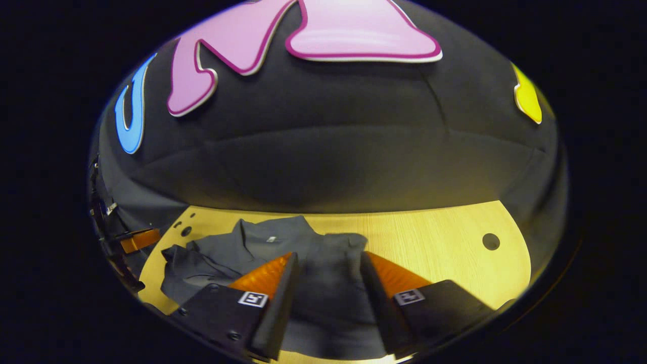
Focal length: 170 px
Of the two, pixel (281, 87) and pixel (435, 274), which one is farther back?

Pixel (435, 274).

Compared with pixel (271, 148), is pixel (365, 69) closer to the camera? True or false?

True.

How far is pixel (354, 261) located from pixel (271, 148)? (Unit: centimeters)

~23.9 cm.

